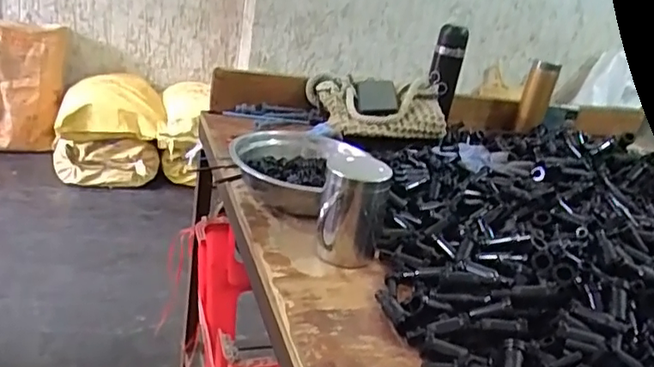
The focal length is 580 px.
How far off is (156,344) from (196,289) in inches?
18.53

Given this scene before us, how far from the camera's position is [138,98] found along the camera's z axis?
241.7cm

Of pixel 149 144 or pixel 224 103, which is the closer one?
pixel 224 103

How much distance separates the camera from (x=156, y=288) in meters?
1.702

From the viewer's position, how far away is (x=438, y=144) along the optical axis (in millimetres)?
1062

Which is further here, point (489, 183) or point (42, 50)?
point (42, 50)

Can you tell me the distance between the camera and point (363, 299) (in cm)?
63.6

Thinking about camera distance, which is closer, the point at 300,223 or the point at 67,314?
the point at 300,223

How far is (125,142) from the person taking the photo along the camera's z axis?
2.254 meters

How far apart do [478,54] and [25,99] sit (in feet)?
6.799

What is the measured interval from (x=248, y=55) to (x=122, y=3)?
623mm

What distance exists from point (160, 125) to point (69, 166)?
386mm

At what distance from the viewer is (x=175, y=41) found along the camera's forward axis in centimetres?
278.6

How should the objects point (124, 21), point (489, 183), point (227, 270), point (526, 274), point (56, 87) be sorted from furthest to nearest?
point (124, 21) → point (56, 87) → point (227, 270) → point (489, 183) → point (526, 274)

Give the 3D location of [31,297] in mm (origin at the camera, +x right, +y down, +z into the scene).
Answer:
(-798, 307, 1562)

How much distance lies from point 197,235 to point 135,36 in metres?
1.913

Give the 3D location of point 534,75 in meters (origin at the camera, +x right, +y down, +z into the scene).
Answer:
(0.463, -0.243, 1.293)

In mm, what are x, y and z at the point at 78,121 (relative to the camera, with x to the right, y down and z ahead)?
(-952, -238, 2216)

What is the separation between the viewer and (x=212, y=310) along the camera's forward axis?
1241 mm

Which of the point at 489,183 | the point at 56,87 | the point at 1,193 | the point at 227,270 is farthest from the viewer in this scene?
the point at 56,87

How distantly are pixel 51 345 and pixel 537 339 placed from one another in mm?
1317

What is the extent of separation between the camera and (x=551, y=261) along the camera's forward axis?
0.657m

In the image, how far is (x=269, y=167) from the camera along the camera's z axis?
87.4 centimetres
